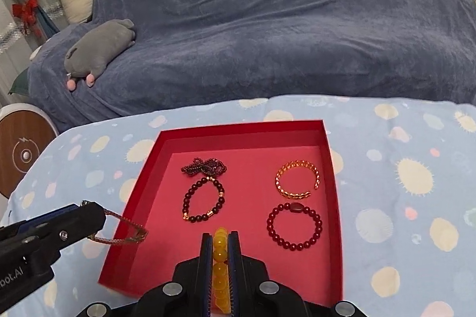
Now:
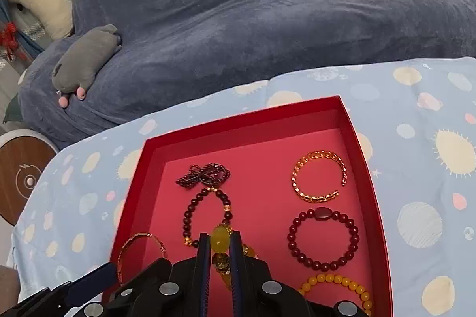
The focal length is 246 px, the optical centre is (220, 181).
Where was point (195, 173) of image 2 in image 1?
[198, 164]
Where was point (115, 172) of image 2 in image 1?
[124, 155]
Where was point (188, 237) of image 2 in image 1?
[186, 213]
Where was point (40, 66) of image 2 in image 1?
[55, 46]
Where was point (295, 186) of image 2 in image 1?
[278, 184]
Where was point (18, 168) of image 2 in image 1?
[17, 141]
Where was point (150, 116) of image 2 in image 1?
[161, 112]
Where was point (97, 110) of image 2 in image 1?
[103, 99]
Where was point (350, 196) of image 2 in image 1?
[319, 197]
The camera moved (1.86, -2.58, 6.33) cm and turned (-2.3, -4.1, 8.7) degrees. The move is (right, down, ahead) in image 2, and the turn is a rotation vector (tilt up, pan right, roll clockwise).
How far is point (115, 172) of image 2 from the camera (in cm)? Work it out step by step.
In image 1: (124, 155)
Lens distortion: too large to triangulate
Depth ≈ 38.4 cm
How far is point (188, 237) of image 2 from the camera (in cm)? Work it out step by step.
In image 1: (186, 213)
Lens distortion: small
Without the rotation = (186, 213) rotated by (2.3, 4.1, -8.7) degrees = (208, 206)
Shift in y = 206 - 237 = -31 px
Pixels from centre = 206 - 181 = 25 px
Depth = (focal length × move down - pixels from centre × move ahead) / shift = (246 × (-2.58) - 25 × 6.33) / (-31) = (-634.68 - 158.25) / (-31) = -792.93 / (-31) = 25.6 cm
